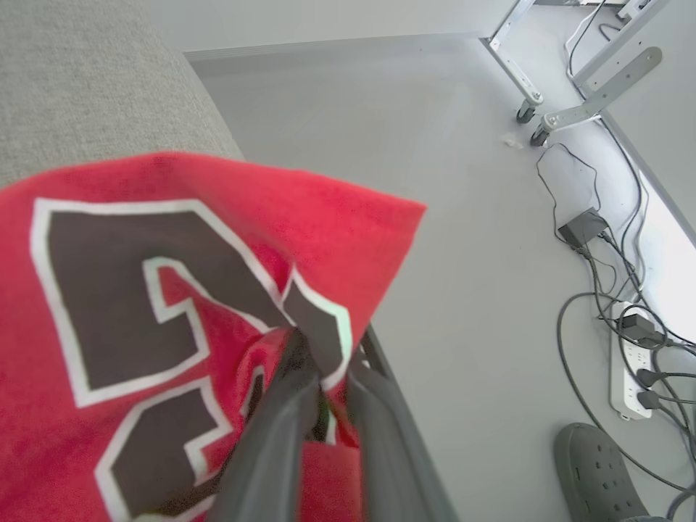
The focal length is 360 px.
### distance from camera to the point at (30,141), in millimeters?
177 millimeters

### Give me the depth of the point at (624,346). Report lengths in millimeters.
579 millimeters

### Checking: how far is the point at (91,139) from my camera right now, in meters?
0.193 meters

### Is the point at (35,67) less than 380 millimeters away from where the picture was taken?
Yes

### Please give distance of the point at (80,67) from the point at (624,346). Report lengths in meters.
0.748 meters

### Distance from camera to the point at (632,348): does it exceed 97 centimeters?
No

